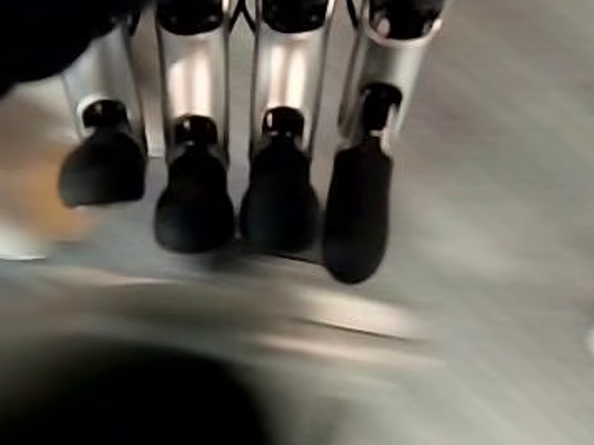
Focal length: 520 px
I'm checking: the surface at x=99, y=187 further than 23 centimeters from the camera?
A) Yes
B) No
B)
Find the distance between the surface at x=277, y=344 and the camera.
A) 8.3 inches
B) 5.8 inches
A)
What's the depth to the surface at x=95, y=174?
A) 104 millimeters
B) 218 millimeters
A)
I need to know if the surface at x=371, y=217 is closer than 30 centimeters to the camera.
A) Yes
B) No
A)
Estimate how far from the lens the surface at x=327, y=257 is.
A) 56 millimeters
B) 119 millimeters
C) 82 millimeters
B)
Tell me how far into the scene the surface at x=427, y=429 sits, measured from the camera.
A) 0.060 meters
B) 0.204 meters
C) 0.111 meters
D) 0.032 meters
B)
